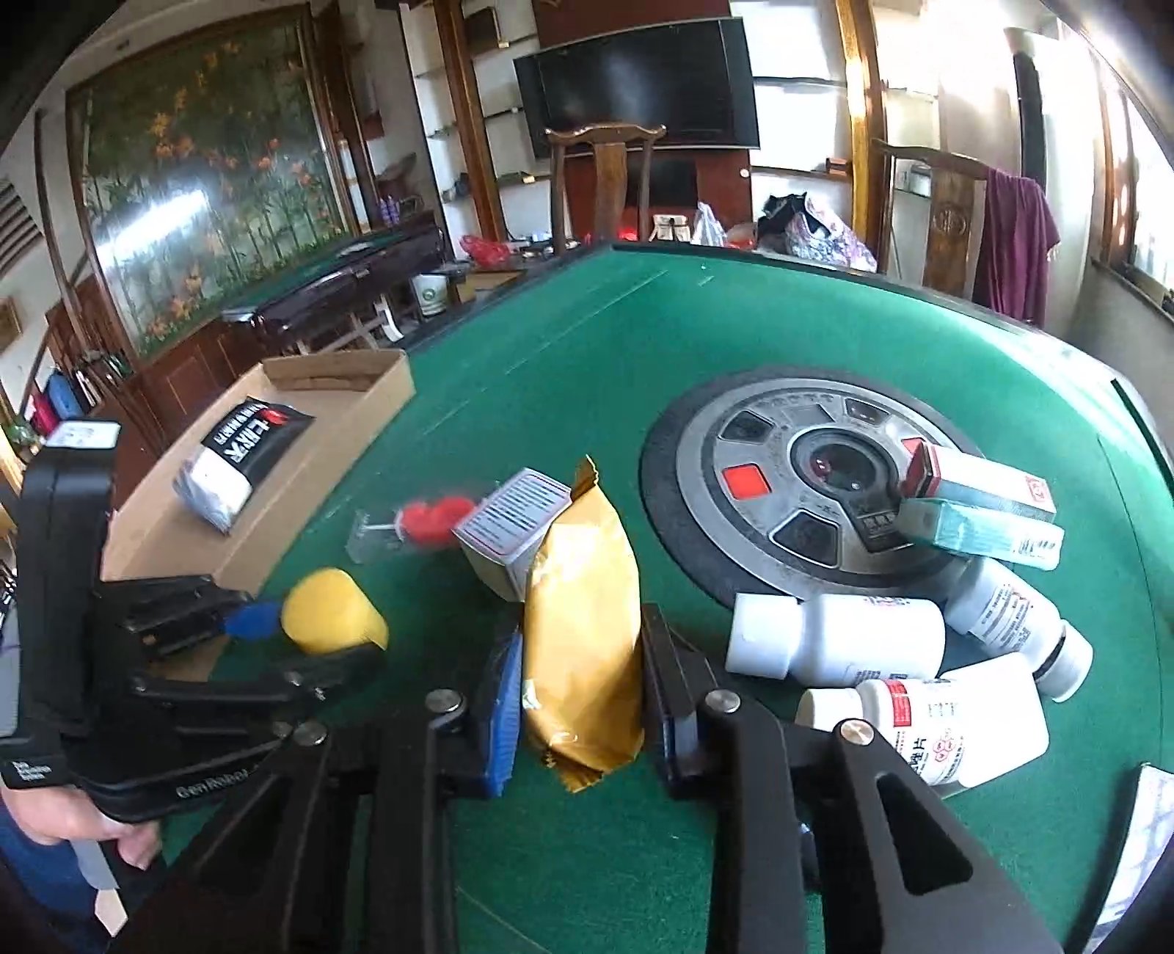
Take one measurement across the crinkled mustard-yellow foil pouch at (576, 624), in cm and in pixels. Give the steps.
Real span ≈ 2.7 cm
Edge pixels: (523, 625), (639, 624)
Span in the image = √((639 − 523)² + (625 − 624)²) = 116 px
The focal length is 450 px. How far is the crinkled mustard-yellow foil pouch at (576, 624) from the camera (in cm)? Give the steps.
Depth = focal length × real span / span in the image = 450 × 2.7 / 116 = 10.5 cm
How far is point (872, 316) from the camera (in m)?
0.37
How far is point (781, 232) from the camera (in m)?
1.49
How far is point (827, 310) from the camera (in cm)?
38.8
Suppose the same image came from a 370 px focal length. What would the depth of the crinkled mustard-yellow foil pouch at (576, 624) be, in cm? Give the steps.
Depth = focal length × real span / span in the image = 370 × 2.7 / 116 = 8.6 cm
